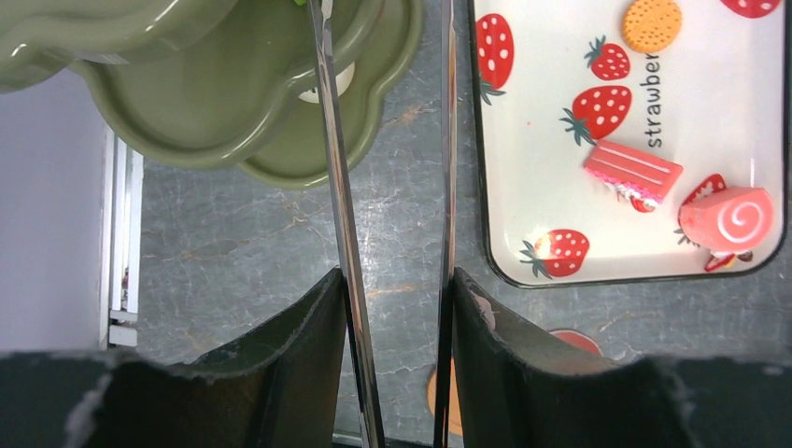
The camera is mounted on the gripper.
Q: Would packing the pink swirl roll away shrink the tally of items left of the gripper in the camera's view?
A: No
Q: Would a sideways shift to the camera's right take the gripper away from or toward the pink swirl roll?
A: Toward
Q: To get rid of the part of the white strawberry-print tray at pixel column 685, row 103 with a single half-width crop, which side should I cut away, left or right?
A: Right
